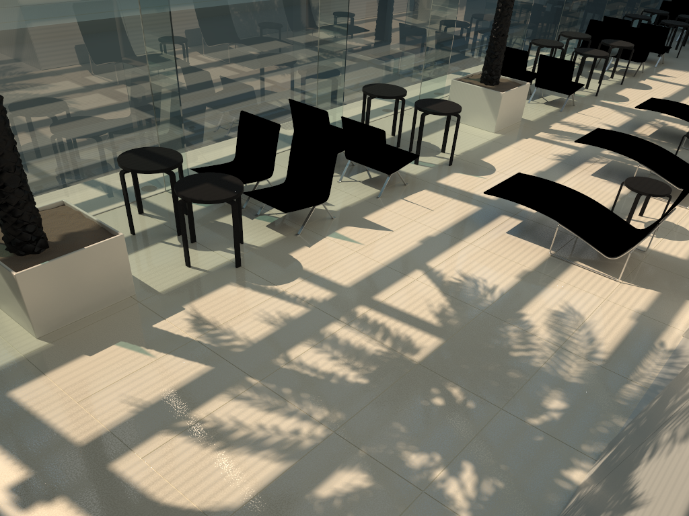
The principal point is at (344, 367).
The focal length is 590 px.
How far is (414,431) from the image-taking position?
451cm

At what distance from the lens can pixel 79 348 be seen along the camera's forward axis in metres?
5.02

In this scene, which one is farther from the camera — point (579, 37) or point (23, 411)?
point (579, 37)

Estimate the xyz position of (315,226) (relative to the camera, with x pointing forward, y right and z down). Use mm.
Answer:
(7010, -350, -1687)

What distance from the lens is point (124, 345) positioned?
5086mm

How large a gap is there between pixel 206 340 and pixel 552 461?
304 centimetres

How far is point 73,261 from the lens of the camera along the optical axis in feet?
16.4

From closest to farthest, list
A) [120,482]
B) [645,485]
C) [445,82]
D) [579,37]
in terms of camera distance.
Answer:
[645,485] < [120,482] < [445,82] < [579,37]

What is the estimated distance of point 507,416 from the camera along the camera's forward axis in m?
4.70

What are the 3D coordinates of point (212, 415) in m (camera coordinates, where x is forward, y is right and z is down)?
(4.51, -1.01, 0.37)

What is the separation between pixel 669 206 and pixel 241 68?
6.05 m

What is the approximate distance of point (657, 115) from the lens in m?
11.4

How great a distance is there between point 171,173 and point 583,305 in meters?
4.51

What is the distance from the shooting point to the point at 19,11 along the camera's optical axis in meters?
5.35

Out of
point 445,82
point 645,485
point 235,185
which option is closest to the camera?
point 645,485

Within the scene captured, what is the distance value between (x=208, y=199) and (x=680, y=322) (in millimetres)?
4838

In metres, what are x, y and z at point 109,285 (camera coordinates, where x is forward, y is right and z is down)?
(5.40, -2.16, -0.75)

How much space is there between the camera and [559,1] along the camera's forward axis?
13350 mm

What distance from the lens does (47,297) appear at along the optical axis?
16.3 feet

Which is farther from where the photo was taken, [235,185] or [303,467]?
[235,185]

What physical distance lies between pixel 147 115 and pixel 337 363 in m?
4.04

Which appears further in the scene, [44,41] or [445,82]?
[445,82]

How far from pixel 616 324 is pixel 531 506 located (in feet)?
8.69
